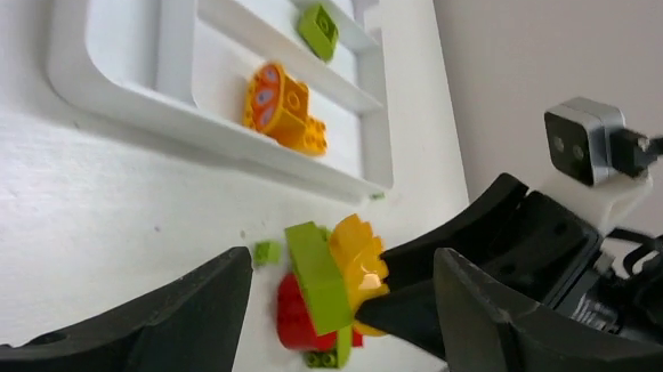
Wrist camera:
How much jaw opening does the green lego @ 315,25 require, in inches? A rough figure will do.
It measures about 2 inches.

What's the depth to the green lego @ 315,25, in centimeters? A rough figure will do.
Roughly 42 centimeters.

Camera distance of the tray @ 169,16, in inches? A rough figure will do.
I'd estimate 11 inches.

